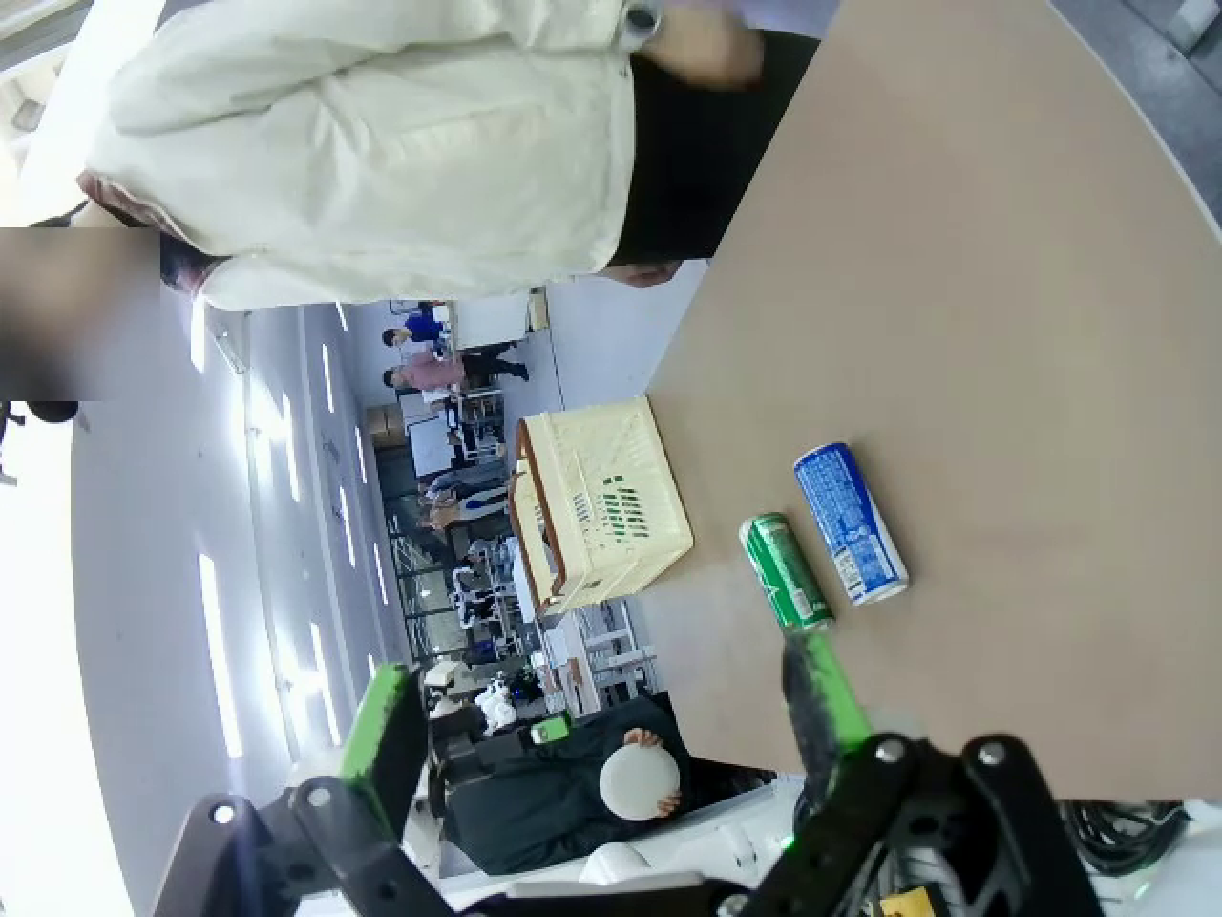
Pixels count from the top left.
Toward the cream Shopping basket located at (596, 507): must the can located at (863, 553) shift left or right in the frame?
left

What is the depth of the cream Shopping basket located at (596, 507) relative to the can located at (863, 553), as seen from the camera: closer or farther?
farther

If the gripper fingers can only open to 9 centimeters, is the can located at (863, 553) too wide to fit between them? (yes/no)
no

